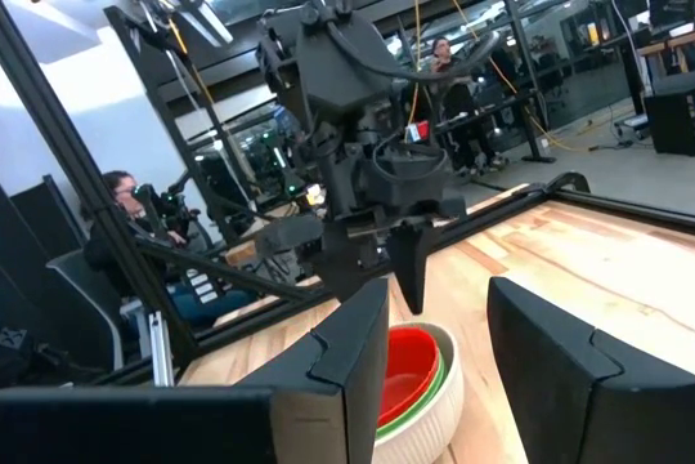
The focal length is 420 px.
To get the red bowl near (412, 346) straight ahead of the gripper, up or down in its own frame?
down

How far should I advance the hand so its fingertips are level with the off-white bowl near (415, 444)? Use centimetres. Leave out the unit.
12.6

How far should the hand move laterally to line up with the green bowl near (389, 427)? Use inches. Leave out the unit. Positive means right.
-0.9

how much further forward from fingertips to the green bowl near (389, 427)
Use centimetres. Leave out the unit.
12.8

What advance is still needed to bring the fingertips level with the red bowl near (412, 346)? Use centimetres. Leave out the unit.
21.5

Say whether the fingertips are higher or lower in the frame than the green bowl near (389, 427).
higher

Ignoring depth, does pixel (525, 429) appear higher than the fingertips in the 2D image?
no

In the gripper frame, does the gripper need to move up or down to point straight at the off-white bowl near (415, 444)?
down

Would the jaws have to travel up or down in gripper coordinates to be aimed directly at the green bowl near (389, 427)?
down

